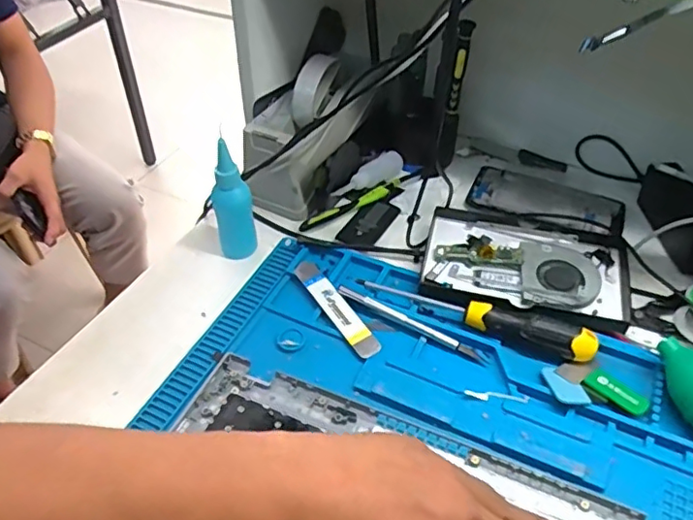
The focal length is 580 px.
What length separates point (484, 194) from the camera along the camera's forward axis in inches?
24.38

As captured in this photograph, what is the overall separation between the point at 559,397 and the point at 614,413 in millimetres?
42

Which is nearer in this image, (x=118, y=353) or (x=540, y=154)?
(x=118, y=353)

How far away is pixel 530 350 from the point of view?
471 millimetres

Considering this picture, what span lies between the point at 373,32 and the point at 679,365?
1.435ft

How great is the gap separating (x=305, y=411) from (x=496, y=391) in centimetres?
14.8

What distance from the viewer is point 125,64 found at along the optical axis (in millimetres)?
1569

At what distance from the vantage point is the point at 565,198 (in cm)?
62.0

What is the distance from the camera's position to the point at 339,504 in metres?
0.289

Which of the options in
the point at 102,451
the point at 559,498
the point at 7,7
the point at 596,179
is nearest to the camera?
the point at 102,451

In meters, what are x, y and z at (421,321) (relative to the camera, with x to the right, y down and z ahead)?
(0.064, 0.053, 0.497)

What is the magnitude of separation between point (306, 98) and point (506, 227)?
0.780 feet

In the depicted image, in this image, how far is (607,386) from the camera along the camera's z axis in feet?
1.480

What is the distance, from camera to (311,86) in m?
0.589

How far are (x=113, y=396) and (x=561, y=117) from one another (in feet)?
1.792

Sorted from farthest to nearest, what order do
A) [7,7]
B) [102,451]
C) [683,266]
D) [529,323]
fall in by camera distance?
1. [7,7]
2. [683,266]
3. [529,323]
4. [102,451]

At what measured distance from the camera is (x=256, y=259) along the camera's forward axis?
0.564 metres

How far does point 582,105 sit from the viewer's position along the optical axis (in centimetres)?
65.2

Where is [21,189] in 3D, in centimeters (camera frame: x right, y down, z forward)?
(-51.3, -11.1, 91.9)

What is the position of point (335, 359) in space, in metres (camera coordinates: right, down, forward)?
(-0.009, 0.081, 0.473)

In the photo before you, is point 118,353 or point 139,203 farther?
point 139,203

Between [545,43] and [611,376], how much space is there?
37.7 centimetres
